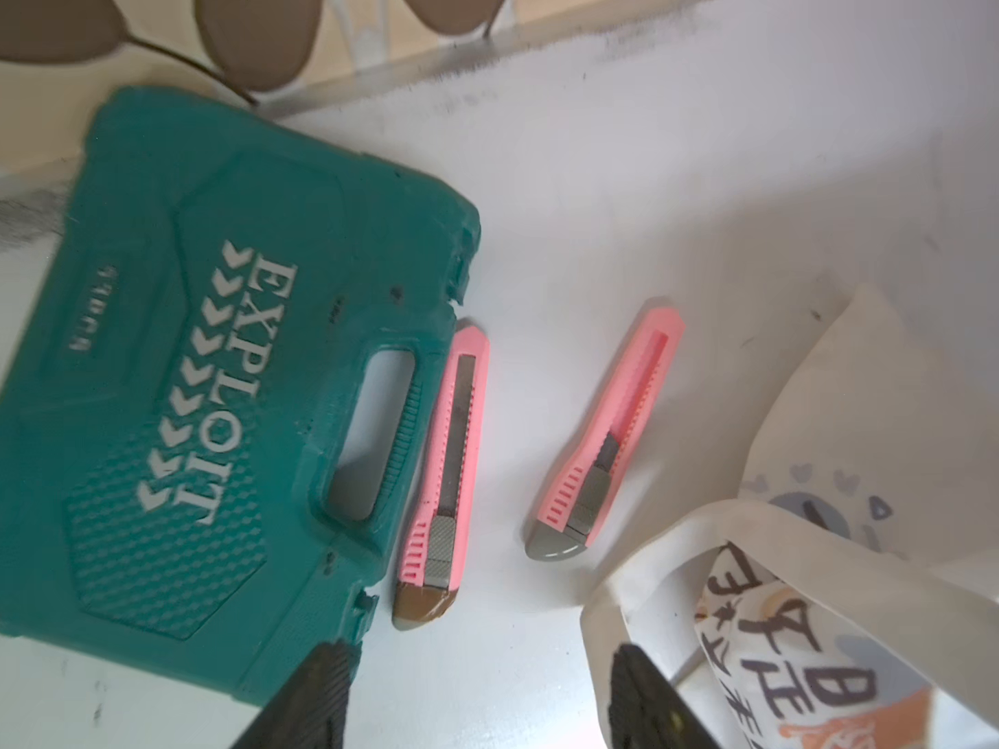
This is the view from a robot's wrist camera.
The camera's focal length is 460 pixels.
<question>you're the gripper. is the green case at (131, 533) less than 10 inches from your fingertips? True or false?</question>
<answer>True.</answer>
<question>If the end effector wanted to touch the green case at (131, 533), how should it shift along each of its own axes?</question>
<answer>5.9 inches left, 1.9 inches down, 3.6 inches forward.</answer>
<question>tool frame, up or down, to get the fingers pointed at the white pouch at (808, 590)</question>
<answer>Down.</answer>
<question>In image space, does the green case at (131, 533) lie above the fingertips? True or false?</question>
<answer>True.</answer>
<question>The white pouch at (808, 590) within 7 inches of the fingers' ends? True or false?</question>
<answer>True.</answer>
